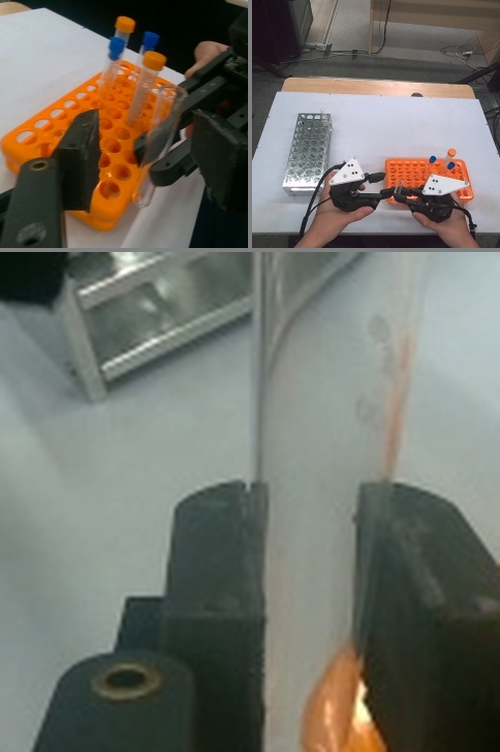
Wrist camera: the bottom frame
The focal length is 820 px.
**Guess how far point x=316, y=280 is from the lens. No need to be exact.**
Around 7 centimetres.

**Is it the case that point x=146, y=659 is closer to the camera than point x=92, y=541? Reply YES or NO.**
YES.

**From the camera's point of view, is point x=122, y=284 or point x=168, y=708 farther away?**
Point x=122, y=284.

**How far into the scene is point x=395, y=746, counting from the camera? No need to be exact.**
Around 9 centimetres.

